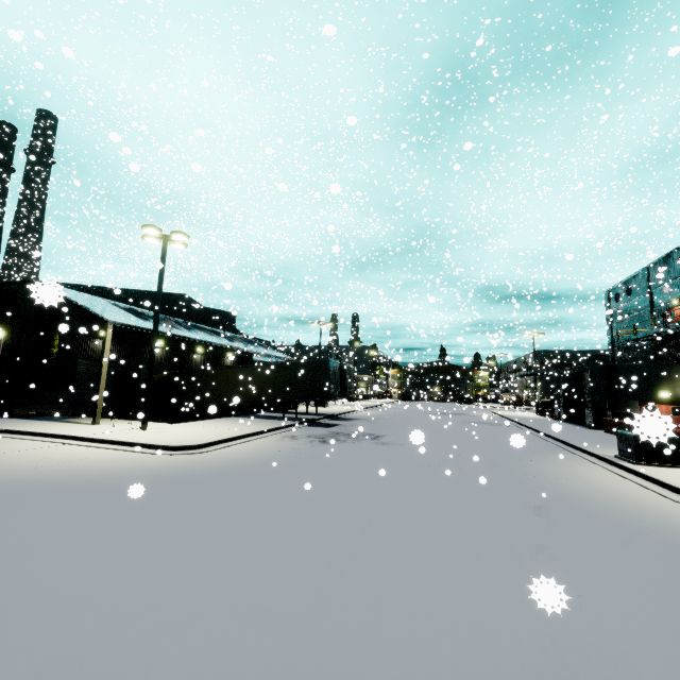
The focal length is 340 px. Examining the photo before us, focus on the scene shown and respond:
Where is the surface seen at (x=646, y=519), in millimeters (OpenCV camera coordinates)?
(6917, 4040, 7672)

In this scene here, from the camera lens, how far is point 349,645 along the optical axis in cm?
355

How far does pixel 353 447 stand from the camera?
50.1ft

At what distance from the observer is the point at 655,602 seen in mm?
4508

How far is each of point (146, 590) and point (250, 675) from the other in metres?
2.04

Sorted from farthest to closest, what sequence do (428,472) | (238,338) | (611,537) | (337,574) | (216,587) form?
1. (238,338)
2. (428,472)
3. (611,537)
4. (337,574)
5. (216,587)

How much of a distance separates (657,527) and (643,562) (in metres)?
2.31

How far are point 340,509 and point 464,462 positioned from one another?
7292 millimetres

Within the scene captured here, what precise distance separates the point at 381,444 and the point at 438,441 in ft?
12.0

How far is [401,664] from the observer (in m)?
3.34

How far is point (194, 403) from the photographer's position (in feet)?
83.1

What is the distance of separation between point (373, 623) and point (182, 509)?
496 cm

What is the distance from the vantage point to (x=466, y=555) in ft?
18.5

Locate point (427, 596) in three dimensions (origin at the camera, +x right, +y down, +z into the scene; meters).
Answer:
(1.15, 3.35, 4.44)

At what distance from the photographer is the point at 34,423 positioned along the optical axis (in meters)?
17.2

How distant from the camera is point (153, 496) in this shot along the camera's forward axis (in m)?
7.89

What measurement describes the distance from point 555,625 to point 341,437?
14.7 metres

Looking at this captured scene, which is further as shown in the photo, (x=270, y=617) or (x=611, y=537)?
(x=611, y=537)

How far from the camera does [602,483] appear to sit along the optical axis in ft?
34.8

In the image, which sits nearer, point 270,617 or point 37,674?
point 37,674

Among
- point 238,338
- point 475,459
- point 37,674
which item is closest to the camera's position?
point 37,674

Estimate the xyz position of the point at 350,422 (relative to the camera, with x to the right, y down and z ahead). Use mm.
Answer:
(780, 6365, 26281)

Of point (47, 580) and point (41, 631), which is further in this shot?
point (47, 580)
